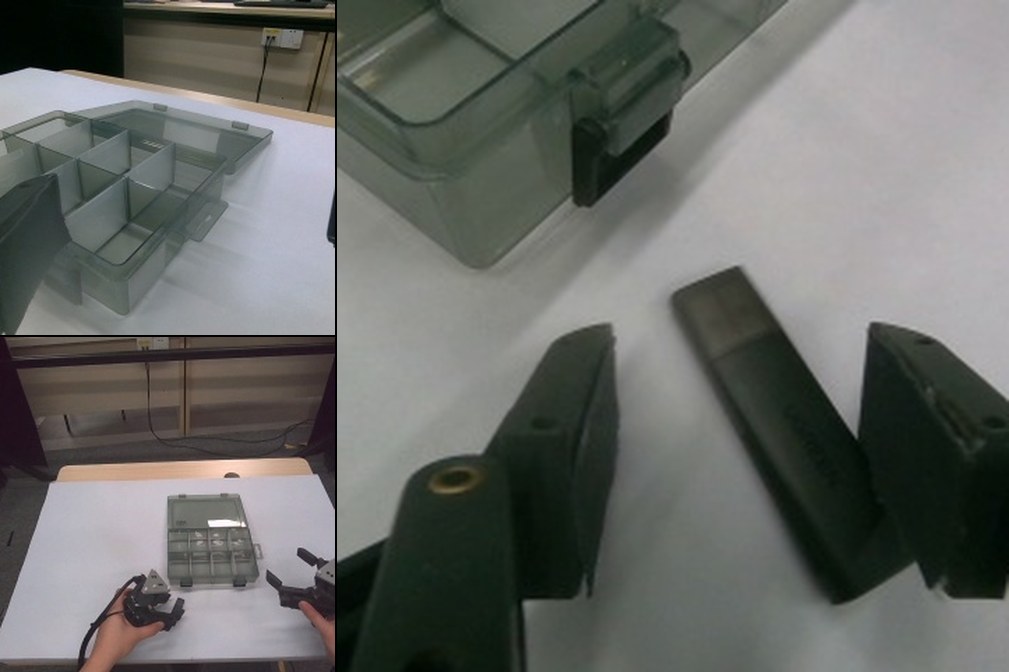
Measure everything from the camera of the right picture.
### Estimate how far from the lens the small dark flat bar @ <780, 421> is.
10.4 cm

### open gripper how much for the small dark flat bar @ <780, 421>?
1.6 cm

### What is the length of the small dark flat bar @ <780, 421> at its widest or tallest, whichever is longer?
6.0 cm

